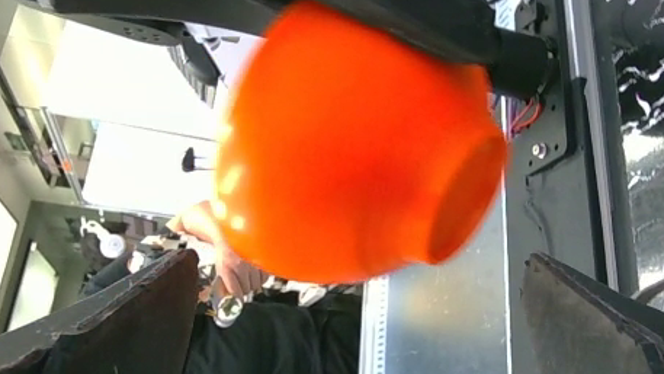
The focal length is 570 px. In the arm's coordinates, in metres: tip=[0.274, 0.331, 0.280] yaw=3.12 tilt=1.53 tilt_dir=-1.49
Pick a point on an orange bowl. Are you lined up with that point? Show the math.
Orange bowl: at (363, 150)
Going straight down, the gripper lands: right of the image
Error right in the image ≈ 0.013 m, ignoring height (the point only appears left of the landing spot because of the viewpoint)
Error up in the image ≈ 0.024 m
Image right, in the arm's axes = (cos(yaw), sin(yaw)) = (cos(3.12), sin(3.12)) = (-1.000, 0.022)
Image up, in the arm's axes = (-sin(yaw), cos(yaw)) = (-0.022, -1.000)
Move = error right × image right + error up × image up = 0.013 × (-1.000, 0.022) + 0.024 × (-0.022, -1.000) = (-0.014, -0.024) m
Goal = tip + move = (0.274, 0.331) + (-0.014, -0.024) = (0.260, 0.307) m
Length of the move = √((-0.014)² + (-0.024)²) = 0.028 m
Lined up (within 0.02 m)? 0.028 ≥ 0.02, so no
